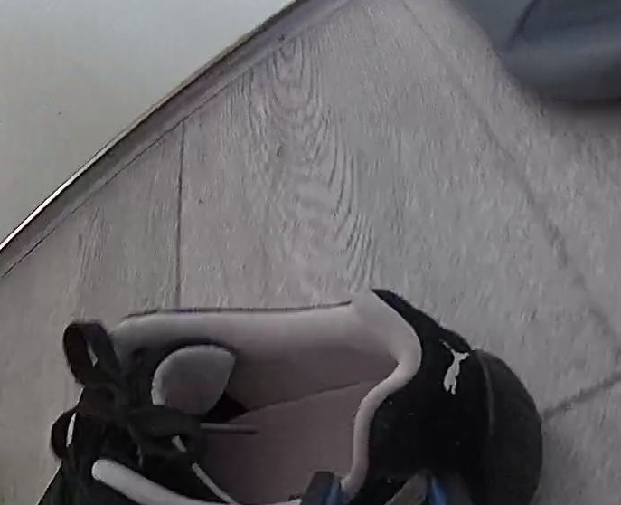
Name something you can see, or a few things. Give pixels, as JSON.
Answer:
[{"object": "black suede Puma sneaker", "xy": [299, 421]}]

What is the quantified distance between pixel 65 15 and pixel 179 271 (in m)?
0.255

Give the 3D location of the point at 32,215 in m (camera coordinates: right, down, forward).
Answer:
(-0.250, -0.037, 0.570)

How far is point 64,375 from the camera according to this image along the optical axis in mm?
372

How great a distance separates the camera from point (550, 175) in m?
0.244

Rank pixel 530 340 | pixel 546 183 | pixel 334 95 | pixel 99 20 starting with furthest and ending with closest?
pixel 99 20, pixel 334 95, pixel 546 183, pixel 530 340

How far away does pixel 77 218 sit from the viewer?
50.7cm

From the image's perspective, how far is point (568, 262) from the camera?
0.702ft

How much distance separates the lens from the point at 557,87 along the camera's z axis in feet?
0.847

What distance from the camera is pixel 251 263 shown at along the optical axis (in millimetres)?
323

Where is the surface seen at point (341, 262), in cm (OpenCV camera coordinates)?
(1.3, 0.4, 28.3)

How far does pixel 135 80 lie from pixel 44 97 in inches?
3.05

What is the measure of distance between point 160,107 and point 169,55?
0.045 m

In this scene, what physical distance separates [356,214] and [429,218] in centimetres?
4.1

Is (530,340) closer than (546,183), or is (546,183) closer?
(530,340)

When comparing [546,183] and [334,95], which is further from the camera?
[334,95]

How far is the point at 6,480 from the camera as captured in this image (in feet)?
1.136

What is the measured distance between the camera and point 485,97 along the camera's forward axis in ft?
0.974
